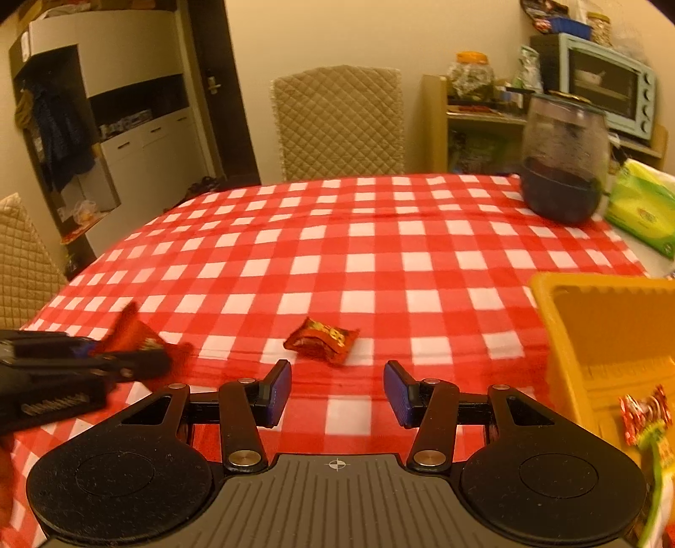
Input: Range to the point at [142, 441]?
Output: Around 55 mm.
Input: Range to the point at [333, 151]?
Output: Around 986 mm.
Input: Range to the point at [282, 245]?
Output: Around 345 mm.
Input: Range to the point at [382, 405]?
Output: Around 186 mm.
Input: Range to the point at [419, 63]?
Output: Around 916 mm.
Input: Range to the point at [509, 256]?
Output: Around 285 mm.
